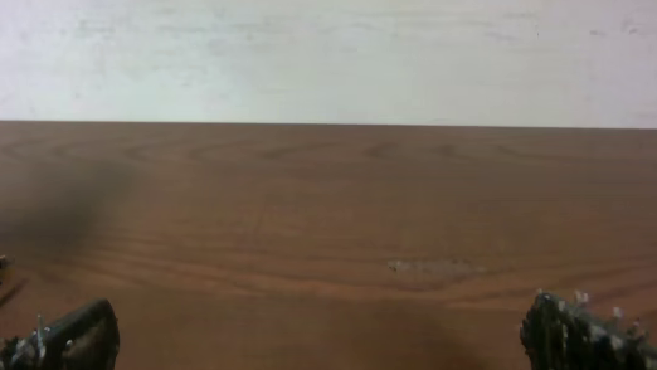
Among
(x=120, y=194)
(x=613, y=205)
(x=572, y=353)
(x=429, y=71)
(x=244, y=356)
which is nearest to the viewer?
(x=572, y=353)

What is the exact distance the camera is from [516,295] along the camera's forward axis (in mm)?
320

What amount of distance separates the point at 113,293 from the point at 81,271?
1.92 inches

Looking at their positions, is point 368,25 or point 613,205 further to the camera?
point 368,25

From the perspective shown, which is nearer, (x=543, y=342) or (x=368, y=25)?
(x=543, y=342)

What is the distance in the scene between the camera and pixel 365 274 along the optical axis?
0.340m

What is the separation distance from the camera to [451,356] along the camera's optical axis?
0.273 metres

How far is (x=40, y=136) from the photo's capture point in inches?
23.40

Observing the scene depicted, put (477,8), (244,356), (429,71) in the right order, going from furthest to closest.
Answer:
(429,71)
(477,8)
(244,356)

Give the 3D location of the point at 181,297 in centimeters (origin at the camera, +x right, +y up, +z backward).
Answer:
(-11.7, -9.0, -32.0)

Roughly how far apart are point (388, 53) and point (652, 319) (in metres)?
0.403

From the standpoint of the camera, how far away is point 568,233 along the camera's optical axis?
0.383 meters

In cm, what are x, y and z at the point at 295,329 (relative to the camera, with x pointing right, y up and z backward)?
(-2.4, -10.4, -29.4)

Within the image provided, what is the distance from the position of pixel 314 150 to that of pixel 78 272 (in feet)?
0.991

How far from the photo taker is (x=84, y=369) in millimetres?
80

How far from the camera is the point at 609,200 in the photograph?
43.0cm

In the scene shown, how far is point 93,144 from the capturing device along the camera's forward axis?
569 millimetres

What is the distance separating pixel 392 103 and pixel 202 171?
27.9 cm

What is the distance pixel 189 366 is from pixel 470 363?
0.611ft

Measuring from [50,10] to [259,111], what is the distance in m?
0.325

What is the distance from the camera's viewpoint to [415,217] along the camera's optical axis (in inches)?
16.14

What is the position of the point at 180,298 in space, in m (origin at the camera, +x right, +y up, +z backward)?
(-0.118, -0.091, -0.319)

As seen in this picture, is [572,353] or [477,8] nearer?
[572,353]
